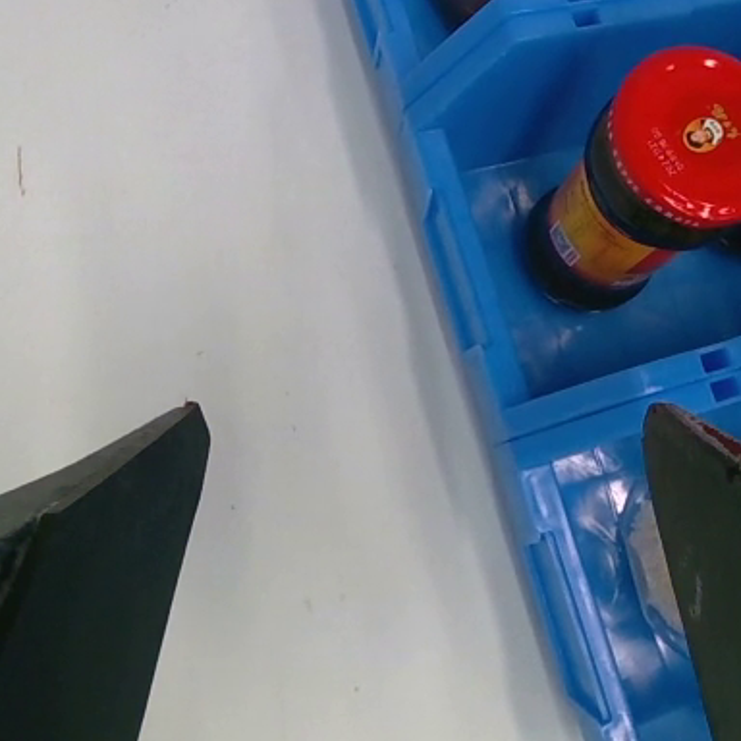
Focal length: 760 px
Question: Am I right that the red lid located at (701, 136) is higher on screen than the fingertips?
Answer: yep

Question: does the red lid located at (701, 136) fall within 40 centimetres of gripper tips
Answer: yep

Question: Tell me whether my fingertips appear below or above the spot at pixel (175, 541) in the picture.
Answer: above

